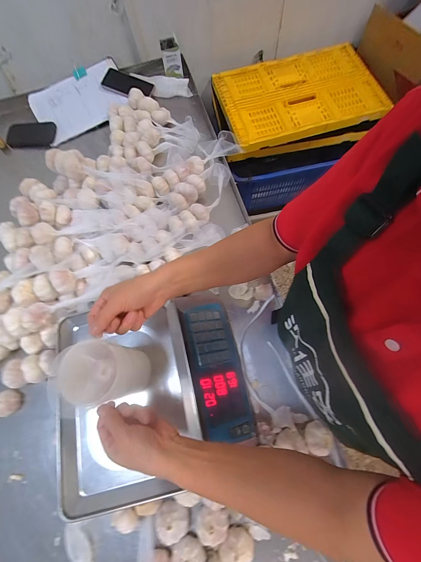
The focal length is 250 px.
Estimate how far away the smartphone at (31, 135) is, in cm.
81.4
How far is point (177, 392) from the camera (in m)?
0.429
